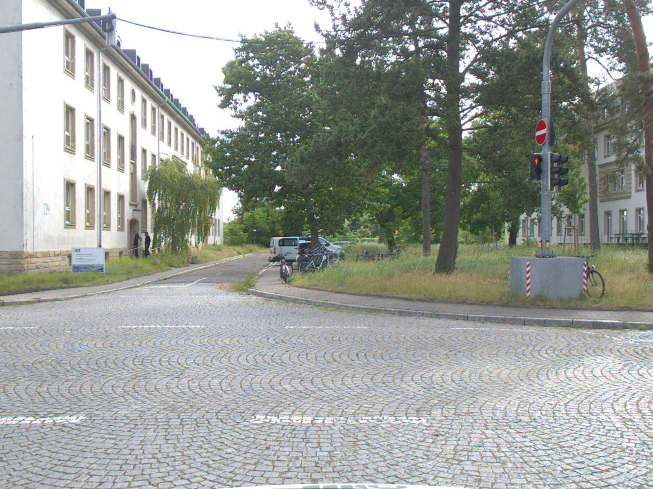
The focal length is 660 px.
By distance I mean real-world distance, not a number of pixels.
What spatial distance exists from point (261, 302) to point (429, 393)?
1100cm

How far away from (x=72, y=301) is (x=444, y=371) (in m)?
13.4

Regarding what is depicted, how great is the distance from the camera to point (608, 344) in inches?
375

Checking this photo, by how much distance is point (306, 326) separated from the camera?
39.2 ft

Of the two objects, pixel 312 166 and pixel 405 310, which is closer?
pixel 405 310

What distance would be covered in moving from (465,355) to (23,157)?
75.4 ft

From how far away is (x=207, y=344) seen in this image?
9.61 metres

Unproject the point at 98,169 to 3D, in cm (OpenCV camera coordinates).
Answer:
(-1247, -390, 3581)

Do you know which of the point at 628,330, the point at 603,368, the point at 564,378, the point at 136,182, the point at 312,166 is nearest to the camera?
the point at 564,378

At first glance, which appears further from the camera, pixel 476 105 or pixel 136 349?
pixel 476 105

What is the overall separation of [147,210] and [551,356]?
1640 inches

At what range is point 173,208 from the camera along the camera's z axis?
47283mm

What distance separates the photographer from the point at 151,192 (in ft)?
147

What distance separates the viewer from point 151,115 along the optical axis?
48608 mm

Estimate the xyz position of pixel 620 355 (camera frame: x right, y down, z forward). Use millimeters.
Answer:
(3876, 1393, 8738)

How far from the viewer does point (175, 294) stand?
20.1 metres

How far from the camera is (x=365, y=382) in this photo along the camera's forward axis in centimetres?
703

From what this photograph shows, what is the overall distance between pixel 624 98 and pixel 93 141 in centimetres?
2679

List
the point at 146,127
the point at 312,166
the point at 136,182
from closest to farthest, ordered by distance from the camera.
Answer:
the point at 312,166 < the point at 136,182 < the point at 146,127

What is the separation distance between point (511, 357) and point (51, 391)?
5502 mm

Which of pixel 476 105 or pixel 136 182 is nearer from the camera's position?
pixel 476 105

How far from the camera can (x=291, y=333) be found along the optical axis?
35.5 ft

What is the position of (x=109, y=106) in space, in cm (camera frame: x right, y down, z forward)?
(-1258, -762, 3796)
